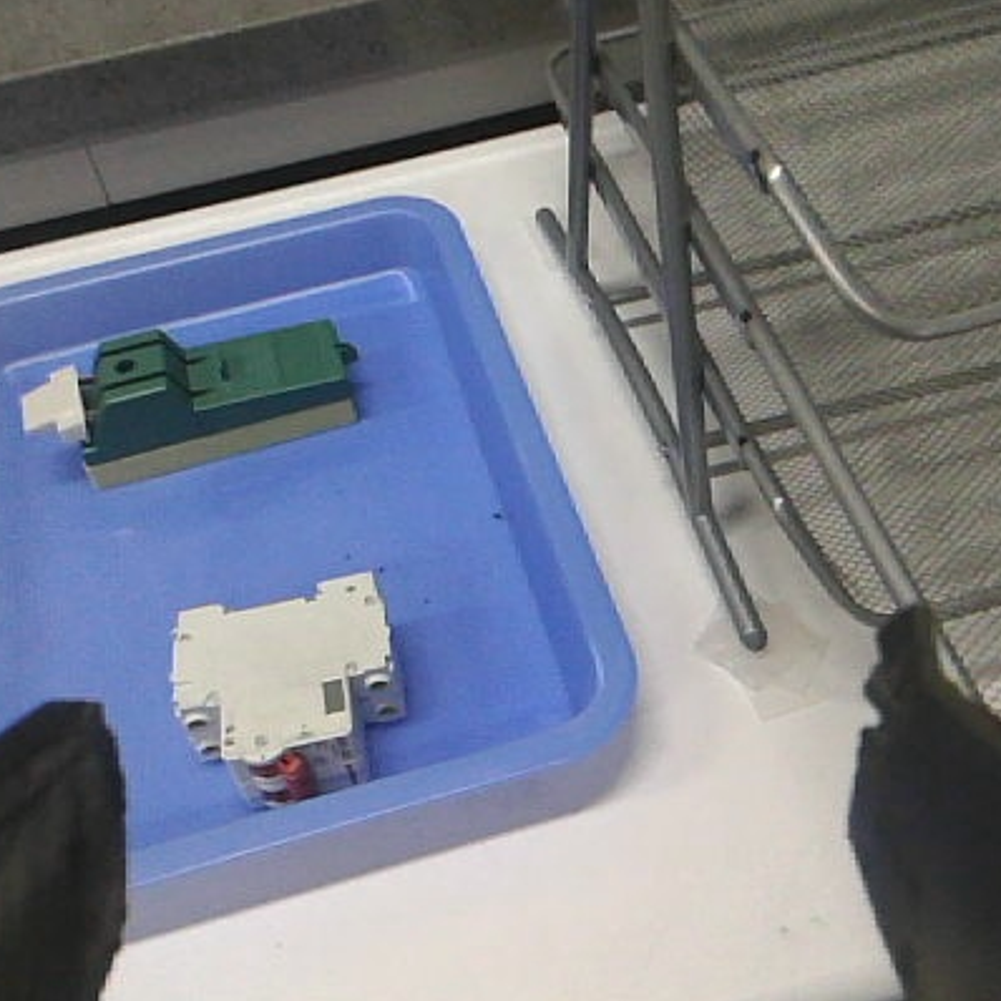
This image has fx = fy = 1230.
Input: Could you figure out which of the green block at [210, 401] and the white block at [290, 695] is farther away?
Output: The green block
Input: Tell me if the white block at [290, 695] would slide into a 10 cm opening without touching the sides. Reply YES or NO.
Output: YES
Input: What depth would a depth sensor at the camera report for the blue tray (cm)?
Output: 47.0 cm
